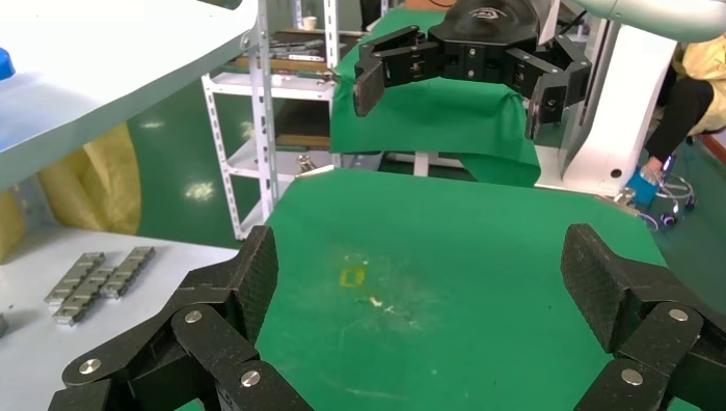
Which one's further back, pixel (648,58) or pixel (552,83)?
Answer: Pixel (648,58)
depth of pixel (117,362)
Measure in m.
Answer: Approx. 0.096 metres
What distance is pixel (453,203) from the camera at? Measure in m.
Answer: Approx. 0.727 metres
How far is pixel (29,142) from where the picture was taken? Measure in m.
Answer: Approx. 0.294 metres
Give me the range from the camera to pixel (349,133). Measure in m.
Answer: Approx. 1.388 metres
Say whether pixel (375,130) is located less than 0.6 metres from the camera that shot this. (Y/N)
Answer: N
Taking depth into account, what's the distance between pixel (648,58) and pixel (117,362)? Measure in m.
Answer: Approx. 1.855 metres
